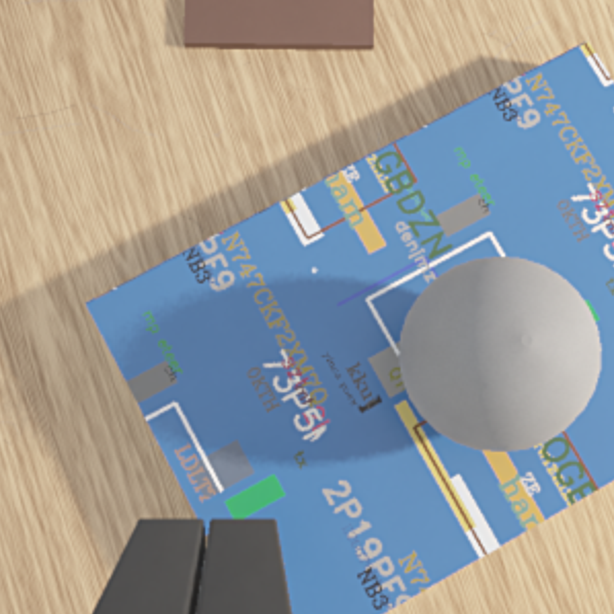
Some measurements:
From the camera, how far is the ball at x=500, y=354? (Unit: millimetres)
243 mm

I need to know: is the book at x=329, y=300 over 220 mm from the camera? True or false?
True

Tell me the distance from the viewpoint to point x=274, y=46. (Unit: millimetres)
354 mm

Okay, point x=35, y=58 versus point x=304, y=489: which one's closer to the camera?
Point x=304, y=489

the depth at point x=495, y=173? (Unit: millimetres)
323 mm

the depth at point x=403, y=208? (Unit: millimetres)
319 mm

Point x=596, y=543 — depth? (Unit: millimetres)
322 mm

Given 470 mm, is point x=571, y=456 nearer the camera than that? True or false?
True

